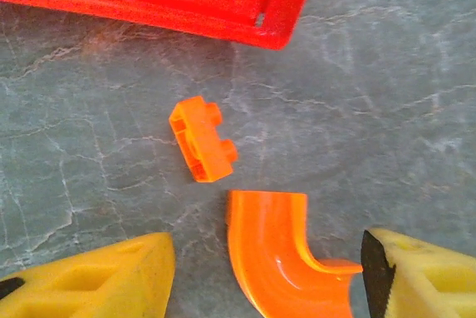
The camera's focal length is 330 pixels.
(1) A horizontal line sweeps up the photo from the bottom edge. Which of the curved orange lego at (x=278, y=259) or the small orange brick at (x=202, y=138) does it touch first?
Solution: the curved orange lego
(2) If I'm looking into the lens and want the curved orange lego at (x=278, y=259) moved next to the small orange brick at (x=202, y=138), do I move it to my left or right?
Solution: right
(3) Counting pixel columns from the left edge, does the small orange brick at (x=202, y=138) sit in a lower-numbered column than the curved orange lego at (x=278, y=259)?
Solution: yes
